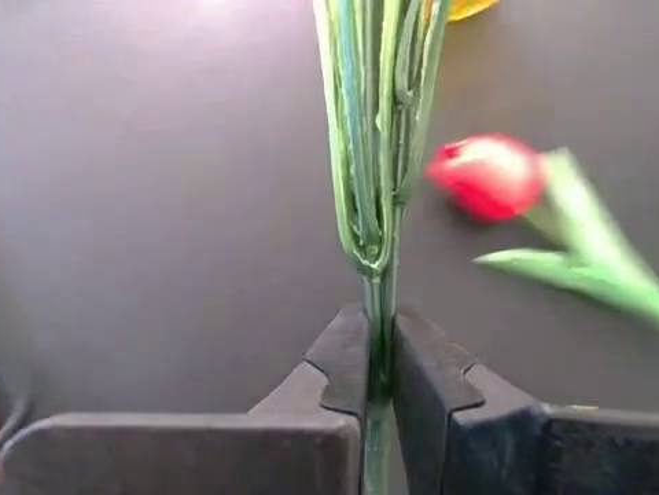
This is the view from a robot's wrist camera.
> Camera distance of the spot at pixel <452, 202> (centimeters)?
24.2 centimeters
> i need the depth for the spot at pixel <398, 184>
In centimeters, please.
9.7 centimeters
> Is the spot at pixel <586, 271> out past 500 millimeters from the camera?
No
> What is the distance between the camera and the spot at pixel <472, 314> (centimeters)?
22.6 centimeters
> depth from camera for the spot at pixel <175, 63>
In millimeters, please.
271 millimeters
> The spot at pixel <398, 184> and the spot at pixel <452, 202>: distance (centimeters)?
15.5 centimeters
